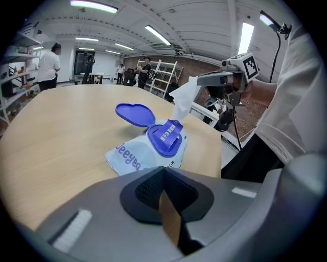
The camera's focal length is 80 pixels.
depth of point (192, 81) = 6.8 inches.
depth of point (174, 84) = 128.6 inches.
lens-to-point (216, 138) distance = 15.7 inches.
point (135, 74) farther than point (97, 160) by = 113.6 inches.
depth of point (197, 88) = 101.5 inches.
